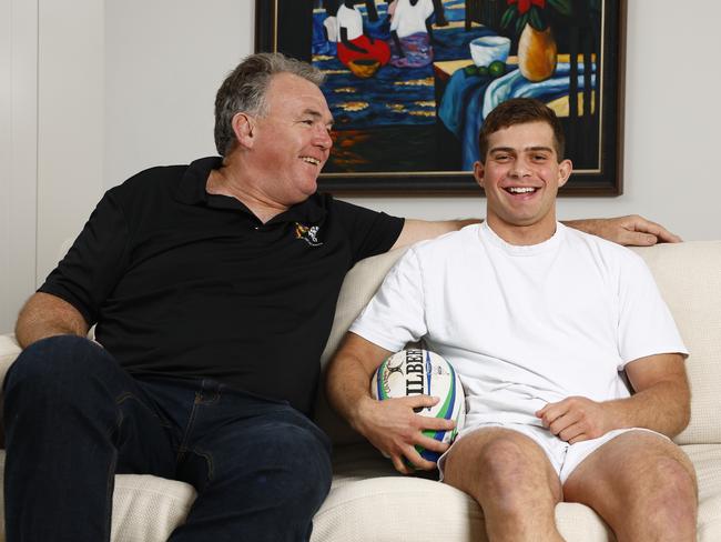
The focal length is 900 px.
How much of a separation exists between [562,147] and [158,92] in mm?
1884

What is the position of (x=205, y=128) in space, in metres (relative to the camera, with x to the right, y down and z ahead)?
(-0.59, -0.55, 3.48)

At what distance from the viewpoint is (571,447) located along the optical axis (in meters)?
1.82

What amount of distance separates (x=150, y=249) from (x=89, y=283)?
16 centimetres

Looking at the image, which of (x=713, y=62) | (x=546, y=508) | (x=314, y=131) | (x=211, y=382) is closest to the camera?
(x=546, y=508)

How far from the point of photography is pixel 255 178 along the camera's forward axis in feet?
7.60

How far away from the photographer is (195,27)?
3.48m

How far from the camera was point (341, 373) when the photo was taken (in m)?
2.04

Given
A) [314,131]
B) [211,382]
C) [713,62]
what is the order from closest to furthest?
[211,382] → [314,131] → [713,62]

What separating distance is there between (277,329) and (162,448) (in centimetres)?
38

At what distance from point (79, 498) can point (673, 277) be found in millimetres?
1518

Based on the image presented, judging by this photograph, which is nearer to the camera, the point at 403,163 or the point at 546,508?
the point at 546,508

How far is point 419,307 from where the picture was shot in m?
2.11

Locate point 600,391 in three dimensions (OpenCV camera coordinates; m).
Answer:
(0.52, 0.26, 1.98)

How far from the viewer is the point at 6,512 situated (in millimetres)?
1508

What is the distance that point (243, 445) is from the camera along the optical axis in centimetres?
171

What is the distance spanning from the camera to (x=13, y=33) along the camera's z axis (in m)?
3.06

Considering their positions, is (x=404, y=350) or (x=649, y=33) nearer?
(x=404, y=350)

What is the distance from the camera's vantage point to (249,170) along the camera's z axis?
7.64 ft

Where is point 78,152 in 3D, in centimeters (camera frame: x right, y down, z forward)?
(-104, -43, 333)

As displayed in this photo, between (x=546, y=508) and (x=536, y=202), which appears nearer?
(x=546, y=508)

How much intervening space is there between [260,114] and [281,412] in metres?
0.84

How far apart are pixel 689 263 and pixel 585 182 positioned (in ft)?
2.80
